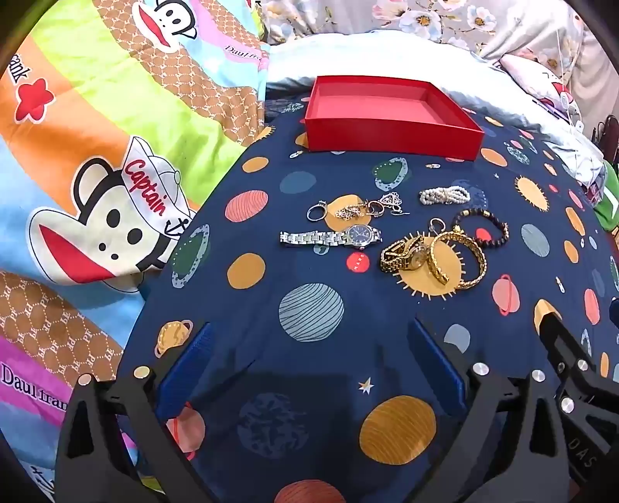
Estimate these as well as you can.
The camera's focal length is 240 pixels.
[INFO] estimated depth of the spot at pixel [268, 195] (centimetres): 25.1
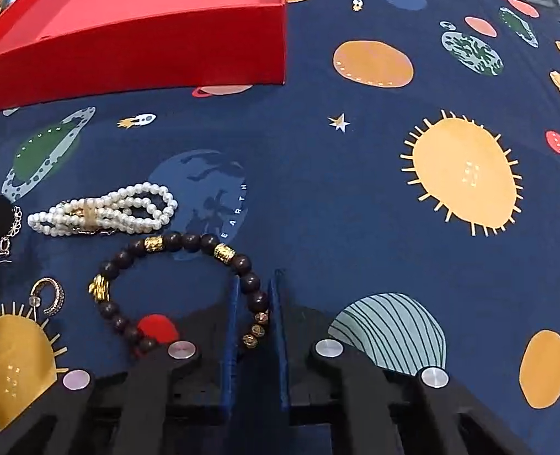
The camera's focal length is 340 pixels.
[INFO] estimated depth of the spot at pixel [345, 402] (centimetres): 6.3
